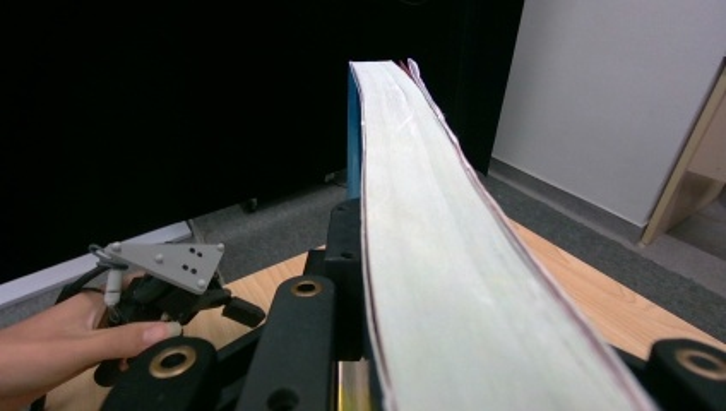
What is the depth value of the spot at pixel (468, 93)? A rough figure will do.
1.47 m.

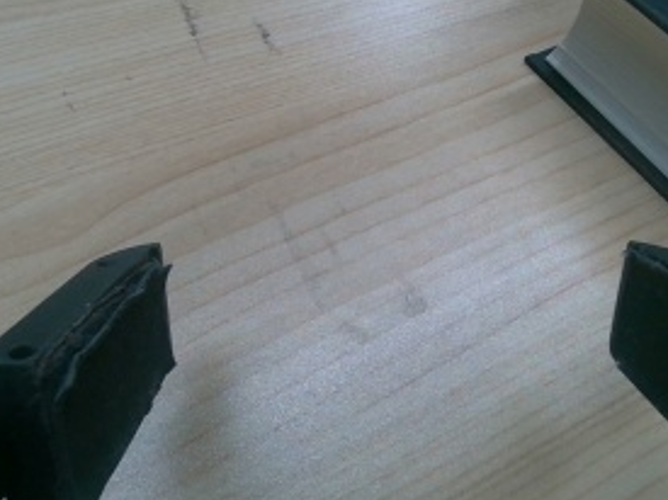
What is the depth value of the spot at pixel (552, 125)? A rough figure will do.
0.16 m.

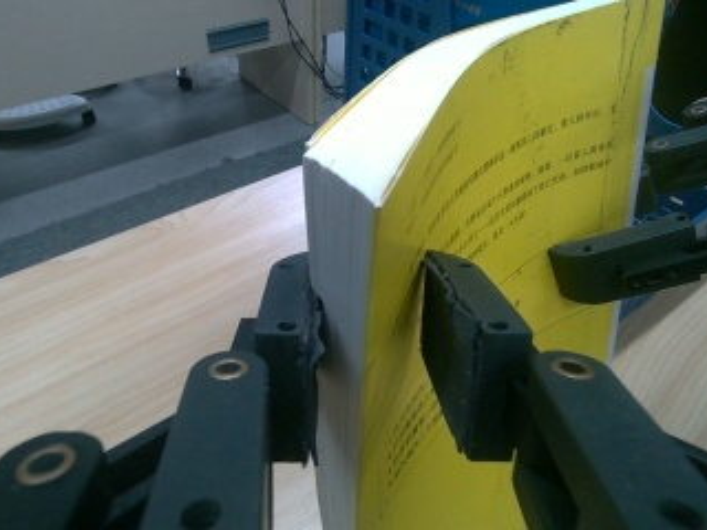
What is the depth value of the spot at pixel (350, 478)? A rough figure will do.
0.09 m.

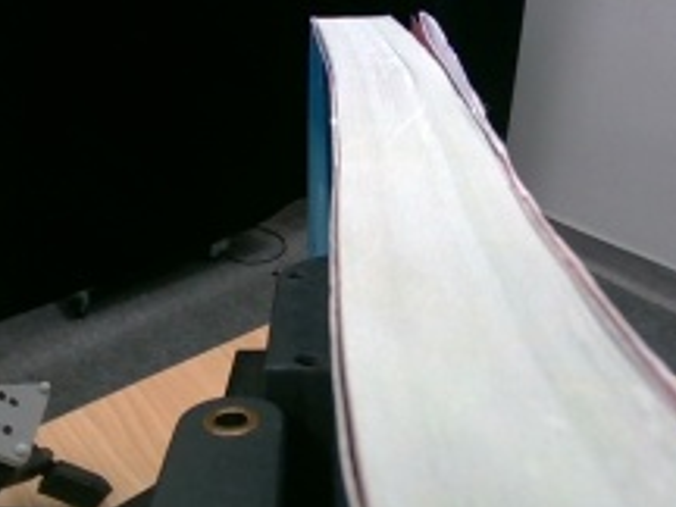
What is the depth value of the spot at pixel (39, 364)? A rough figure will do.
1.54 m.

